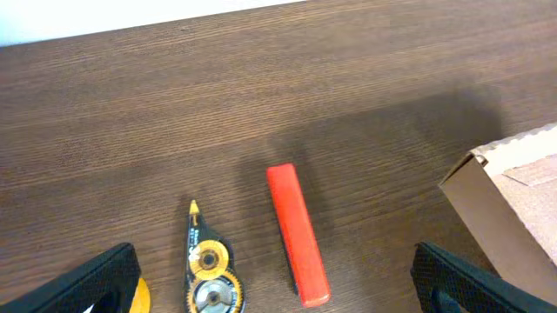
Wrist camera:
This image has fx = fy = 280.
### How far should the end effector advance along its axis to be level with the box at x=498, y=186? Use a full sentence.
Along where the gripper points, the separation between its tips and the box is 0.057 metres.

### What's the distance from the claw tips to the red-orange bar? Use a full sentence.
Right now, the red-orange bar is 0.110 metres from the gripper tips.

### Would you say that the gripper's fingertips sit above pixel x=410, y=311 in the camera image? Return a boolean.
True.

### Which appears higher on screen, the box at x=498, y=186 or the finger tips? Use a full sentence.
In the picture, the box at x=498, y=186 appears higher than the finger tips.

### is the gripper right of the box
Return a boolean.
False

